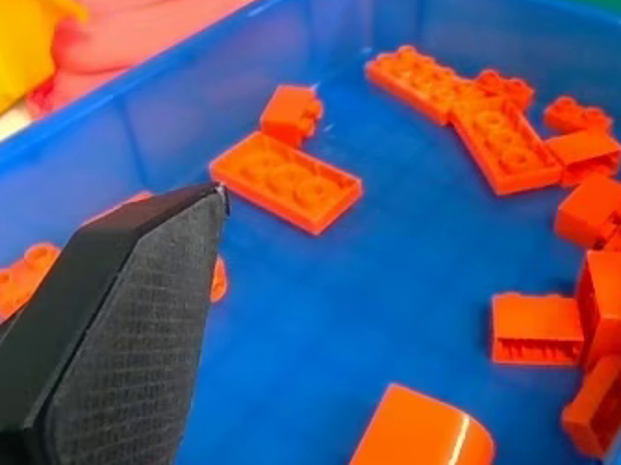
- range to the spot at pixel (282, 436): 9.5 inches
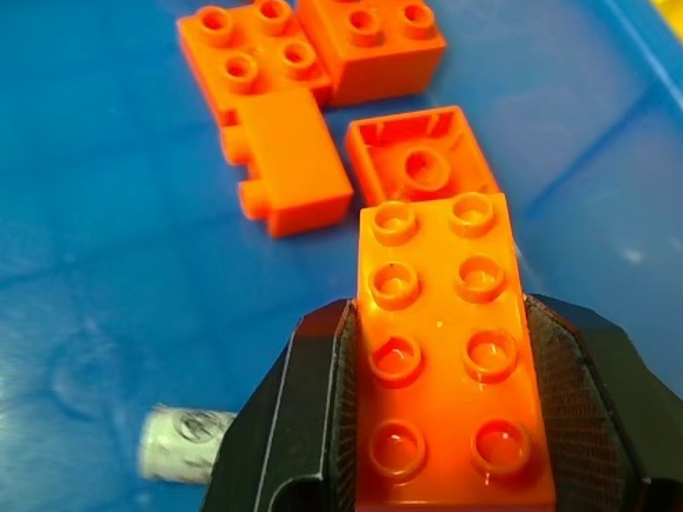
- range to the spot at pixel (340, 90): 5.9 inches
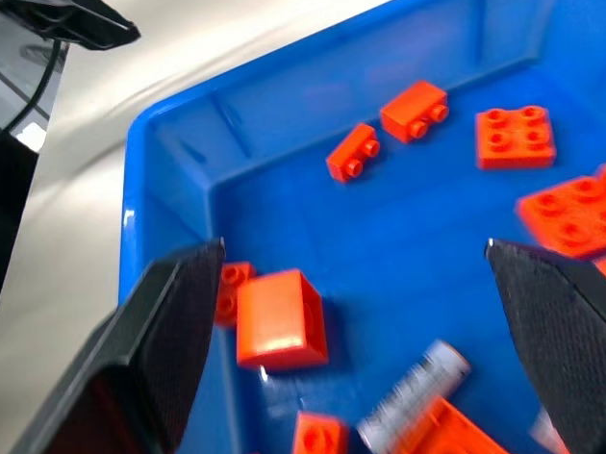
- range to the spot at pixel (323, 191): 8.4 inches
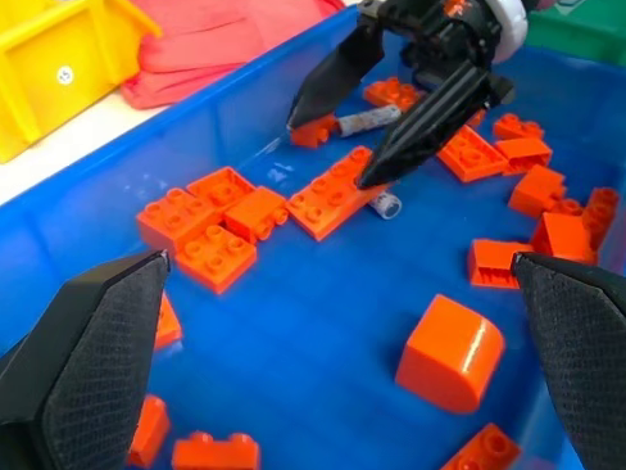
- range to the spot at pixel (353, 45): 11.1 inches
